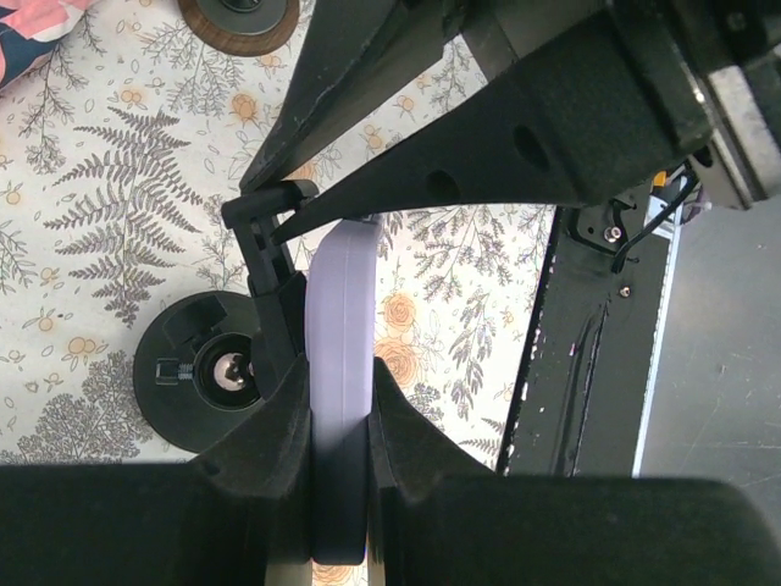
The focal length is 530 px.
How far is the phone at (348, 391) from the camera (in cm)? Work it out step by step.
Physical size ≈ 1.2 cm
Edge pixels: (310, 390), (371, 393)
Size in pixels = sqrt((371 - 310)^2 + (393 - 390)^2) = 61 px
Distance = focal length * physical size / size in pixels = 530 * 1.2 / 61 = 10.4 cm
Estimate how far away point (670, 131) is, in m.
0.066
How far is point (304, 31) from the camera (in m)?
0.425
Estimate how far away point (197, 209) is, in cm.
38.2
